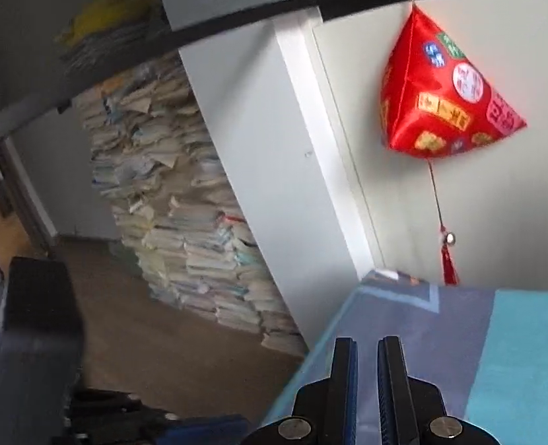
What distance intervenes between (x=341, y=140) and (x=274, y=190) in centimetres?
15.2

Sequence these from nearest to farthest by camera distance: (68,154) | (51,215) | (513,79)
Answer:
(513,79) < (68,154) < (51,215)

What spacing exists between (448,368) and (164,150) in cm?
92.9

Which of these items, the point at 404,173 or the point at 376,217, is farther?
the point at 376,217

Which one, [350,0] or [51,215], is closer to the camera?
[350,0]

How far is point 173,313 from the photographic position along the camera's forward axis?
161.0 cm

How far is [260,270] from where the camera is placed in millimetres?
1081

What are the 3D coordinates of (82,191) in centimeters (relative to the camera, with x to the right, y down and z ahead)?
(-130.0, -21.7, 252.8)

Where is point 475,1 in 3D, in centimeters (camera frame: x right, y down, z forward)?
(23.5, -28.5, 41.1)

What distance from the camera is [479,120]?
420 millimetres

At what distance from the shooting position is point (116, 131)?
3.936 feet

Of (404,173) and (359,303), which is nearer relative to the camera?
(359,303)

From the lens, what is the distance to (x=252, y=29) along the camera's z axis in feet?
1.86

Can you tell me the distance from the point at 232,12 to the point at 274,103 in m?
0.19

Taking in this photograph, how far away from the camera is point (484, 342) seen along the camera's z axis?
33.3 centimetres

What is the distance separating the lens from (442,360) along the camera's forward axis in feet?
1.11

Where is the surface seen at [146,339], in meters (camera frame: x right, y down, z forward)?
(-0.528, 0.450, 1.535)

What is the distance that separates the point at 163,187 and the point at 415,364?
3.253ft

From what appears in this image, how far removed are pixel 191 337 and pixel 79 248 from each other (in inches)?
76.15

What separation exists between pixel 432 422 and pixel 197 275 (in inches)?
50.97

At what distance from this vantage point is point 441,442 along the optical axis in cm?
7.0

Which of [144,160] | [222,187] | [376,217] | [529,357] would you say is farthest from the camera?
[144,160]

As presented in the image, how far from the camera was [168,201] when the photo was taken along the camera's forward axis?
1.22m
